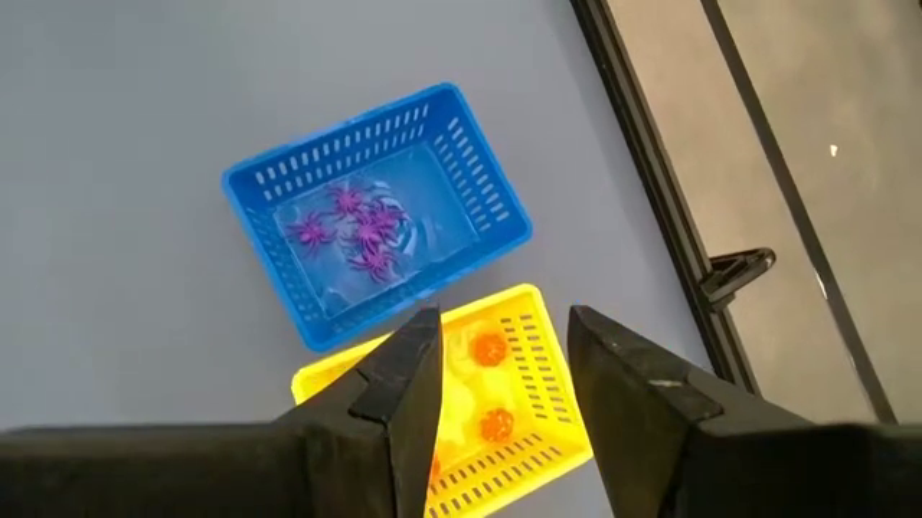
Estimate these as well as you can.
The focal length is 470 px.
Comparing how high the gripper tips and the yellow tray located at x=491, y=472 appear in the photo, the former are higher.
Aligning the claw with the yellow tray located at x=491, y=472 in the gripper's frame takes 1 cm to the right and 17 cm down.
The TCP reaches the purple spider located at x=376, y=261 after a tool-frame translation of 7 cm to the left, 6 cm down and 20 cm forward.
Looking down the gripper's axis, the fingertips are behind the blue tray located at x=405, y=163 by 24 cm.
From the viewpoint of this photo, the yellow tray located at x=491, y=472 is 29 cm away.
